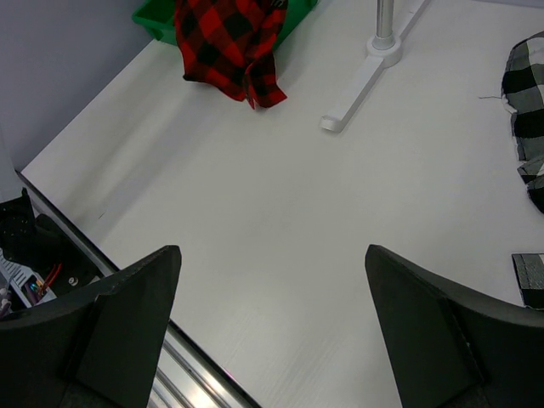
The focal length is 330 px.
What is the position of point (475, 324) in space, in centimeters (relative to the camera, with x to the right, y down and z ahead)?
(4.2, 2.4, 6.9)

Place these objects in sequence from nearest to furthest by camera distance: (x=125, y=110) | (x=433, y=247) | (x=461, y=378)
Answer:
1. (x=461, y=378)
2. (x=433, y=247)
3. (x=125, y=110)

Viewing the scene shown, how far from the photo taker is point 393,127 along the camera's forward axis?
0.491m

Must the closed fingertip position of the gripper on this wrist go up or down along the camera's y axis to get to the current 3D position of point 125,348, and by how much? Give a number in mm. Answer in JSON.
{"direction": "down", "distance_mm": 22}

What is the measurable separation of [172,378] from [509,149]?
1.707ft

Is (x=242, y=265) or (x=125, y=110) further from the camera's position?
(x=125, y=110)

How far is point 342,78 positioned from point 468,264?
35.6cm

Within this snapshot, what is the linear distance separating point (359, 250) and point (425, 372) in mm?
334

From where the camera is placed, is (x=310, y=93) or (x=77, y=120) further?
(x=77, y=120)

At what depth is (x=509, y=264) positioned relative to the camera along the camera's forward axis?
366 mm

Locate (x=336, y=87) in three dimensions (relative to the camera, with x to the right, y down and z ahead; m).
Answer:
(0.102, -0.203, 0.558)

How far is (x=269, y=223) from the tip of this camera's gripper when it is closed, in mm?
326

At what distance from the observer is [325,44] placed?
615 millimetres

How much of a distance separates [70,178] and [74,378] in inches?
26.88

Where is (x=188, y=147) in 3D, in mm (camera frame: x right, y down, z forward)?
(-155, -107, 591)

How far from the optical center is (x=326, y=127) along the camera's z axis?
50.6 centimetres

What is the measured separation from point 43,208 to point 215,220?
37.0cm

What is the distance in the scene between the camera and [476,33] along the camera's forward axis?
1.739ft

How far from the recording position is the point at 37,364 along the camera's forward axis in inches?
2.42

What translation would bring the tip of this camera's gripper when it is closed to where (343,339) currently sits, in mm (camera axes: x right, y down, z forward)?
(80, 131, 230)

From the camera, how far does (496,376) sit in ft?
0.208

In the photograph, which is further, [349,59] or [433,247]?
[349,59]

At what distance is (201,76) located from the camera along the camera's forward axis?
2.015 ft

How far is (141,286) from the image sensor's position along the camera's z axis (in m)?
0.108

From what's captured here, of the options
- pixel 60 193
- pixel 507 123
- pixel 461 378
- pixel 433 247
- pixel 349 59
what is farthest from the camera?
pixel 60 193

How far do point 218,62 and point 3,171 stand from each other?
1.202 feet

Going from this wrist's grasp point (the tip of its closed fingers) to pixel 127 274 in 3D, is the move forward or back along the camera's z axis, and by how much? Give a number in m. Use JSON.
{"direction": "back", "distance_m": 0.044}
